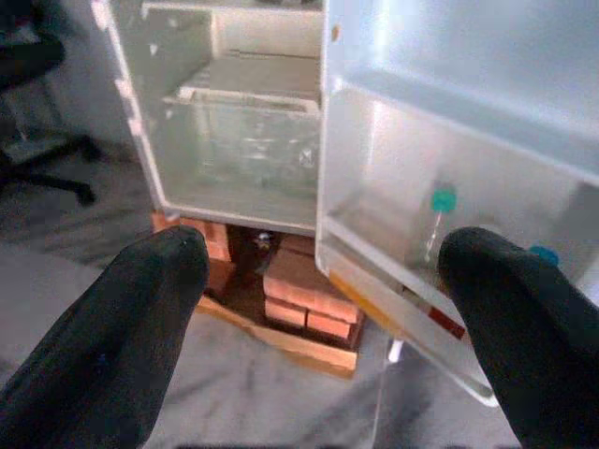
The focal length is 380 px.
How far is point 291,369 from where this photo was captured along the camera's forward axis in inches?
32.78

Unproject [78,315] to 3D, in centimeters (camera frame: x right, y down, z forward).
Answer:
(-3.7, 1.5, 6.2)

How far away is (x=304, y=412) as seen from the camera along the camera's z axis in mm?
771

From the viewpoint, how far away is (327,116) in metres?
0.484

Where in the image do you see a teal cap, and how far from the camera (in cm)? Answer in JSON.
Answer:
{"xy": [442, 198], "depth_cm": 46.7}

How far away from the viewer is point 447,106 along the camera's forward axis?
0.395 meters

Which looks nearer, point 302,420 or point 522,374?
point 522,374

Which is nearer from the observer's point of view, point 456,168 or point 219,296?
point 456,168

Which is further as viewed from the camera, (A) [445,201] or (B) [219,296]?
(B) [219,296]

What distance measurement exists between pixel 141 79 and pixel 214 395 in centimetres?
64.6

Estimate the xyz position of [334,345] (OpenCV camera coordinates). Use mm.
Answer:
(69, 257, 809)

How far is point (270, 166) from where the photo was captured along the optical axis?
2.762 feet

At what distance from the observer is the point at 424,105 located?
40.0 centimetres

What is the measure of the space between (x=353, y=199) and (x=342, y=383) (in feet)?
1.407

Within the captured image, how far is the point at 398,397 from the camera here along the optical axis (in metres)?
0.786

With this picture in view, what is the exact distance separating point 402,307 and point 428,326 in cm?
4.1

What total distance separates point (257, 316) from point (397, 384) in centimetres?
33.5

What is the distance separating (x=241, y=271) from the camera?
3.188 feet
